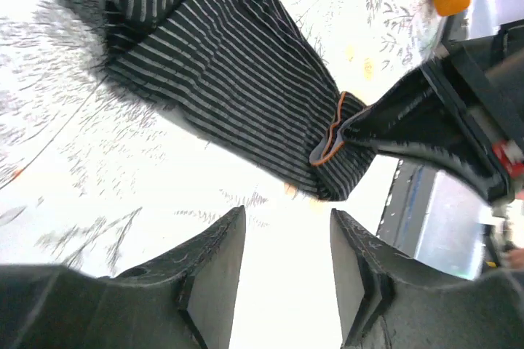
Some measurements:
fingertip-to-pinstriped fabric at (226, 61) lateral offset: 4.0 cm to the left
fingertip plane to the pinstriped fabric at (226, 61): 9.4 cm
